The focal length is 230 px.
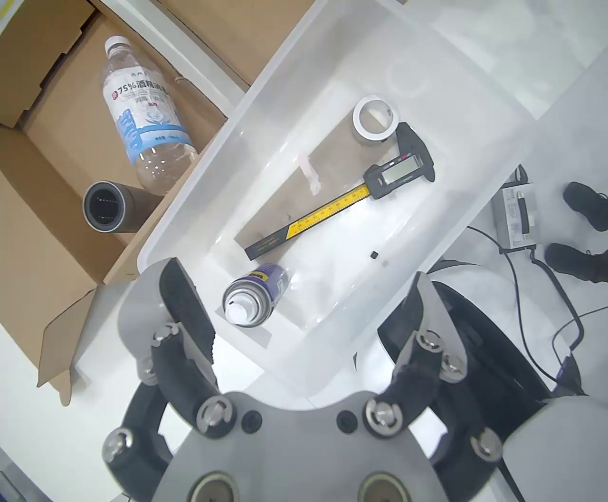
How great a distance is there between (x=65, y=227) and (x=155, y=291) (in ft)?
0.88

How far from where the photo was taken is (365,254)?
0.887 feet

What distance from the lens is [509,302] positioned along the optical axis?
0.873 feet

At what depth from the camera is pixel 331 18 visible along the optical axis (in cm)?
17.2

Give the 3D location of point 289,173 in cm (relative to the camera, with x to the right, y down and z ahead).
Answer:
(-1.1, -10.3, 26.7)

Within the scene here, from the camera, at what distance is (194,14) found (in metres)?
0.25

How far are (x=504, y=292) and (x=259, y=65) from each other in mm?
398

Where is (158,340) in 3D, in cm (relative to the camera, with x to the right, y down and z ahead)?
(-5.1, 2.9, 8.0)

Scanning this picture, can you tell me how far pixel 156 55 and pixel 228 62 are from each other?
0.290 ft

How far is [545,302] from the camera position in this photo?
0.26 m

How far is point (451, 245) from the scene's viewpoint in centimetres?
26.2

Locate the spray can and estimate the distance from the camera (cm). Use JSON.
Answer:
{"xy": [253, 297], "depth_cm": 18.0}

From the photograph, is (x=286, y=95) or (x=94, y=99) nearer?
(x=286, y=95)

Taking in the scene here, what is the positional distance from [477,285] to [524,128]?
191 millimetres

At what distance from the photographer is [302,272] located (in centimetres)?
27.9

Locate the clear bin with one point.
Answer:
(480, 143)

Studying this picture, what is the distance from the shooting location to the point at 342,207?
0.26m

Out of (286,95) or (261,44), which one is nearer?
(286,95)

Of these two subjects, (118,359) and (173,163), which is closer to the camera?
(173,163)
